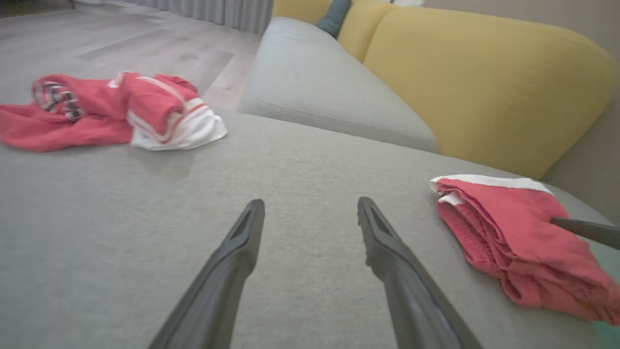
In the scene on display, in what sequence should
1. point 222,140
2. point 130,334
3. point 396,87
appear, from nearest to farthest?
point 130,334 → point 222,140 → point 396,87

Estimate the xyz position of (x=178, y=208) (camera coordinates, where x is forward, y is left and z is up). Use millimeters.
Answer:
(197, 110, -19)

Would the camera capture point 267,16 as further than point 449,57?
Yes

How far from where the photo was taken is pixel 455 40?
2.474 feet

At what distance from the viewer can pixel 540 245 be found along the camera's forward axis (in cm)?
20.8

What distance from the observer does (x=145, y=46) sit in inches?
65.54

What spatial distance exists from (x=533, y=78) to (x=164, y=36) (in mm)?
2545

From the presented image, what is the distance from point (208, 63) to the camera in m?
1.721

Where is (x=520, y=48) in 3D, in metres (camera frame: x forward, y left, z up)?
(0.547, -0.512, 0.332)

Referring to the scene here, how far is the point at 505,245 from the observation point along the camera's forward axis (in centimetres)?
20.8

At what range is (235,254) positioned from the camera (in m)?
0.076

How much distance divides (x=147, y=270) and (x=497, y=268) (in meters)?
0.290

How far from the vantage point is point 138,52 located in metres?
1.532

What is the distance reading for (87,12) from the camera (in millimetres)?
2009

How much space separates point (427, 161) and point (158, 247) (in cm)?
40.5

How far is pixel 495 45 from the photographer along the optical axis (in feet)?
2.003

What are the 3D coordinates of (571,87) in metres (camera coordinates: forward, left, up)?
(0.514, -0.610, 0.229)

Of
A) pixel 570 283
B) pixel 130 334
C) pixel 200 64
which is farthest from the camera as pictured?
pixel 200 64

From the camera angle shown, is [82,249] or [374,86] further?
[374,86]

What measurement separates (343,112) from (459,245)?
437mm

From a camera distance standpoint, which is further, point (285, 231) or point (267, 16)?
point (267, 16)

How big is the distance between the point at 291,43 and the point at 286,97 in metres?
0.680

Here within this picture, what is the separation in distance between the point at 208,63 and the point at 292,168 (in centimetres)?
183.9
